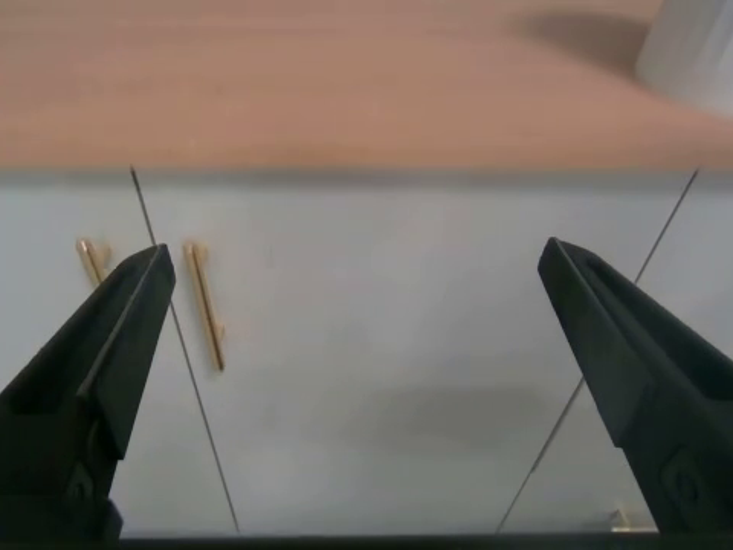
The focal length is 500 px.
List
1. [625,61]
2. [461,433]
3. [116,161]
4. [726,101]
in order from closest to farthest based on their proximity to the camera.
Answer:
[116,161] < [726,101] < [625,61] < [461,433]

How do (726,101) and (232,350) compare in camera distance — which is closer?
(726,101)

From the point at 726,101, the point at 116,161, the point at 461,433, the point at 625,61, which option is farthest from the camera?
the point at 461,433

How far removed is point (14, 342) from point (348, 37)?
17.07 inches

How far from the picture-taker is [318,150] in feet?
1.035

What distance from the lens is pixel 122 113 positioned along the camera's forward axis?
0.328m

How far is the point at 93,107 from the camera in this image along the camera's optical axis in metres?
0.334

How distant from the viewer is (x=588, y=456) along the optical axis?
64.2 centimetres

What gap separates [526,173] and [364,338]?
0.657 feet

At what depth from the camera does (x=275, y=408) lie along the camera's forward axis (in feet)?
1.758

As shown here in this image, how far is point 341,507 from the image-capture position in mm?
726

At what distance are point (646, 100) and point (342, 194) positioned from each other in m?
0.230

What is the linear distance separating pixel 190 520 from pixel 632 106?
77.1cm

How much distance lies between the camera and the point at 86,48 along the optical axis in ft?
1.466

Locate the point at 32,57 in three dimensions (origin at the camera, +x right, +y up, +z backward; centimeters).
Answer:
(-29.9, 19.5, -42.3)

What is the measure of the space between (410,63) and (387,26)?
130 millimetres

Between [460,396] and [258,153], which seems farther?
[460,396]

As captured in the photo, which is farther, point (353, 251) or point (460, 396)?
point (460, 396)

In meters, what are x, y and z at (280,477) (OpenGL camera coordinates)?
(-0.116, -0.269, -0.654)

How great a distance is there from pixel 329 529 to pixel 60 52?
2.384 feet

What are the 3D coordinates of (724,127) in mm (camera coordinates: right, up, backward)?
(234, 97, -352)

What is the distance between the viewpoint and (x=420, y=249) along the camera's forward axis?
1.274 feet

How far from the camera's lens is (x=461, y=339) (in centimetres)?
46.7
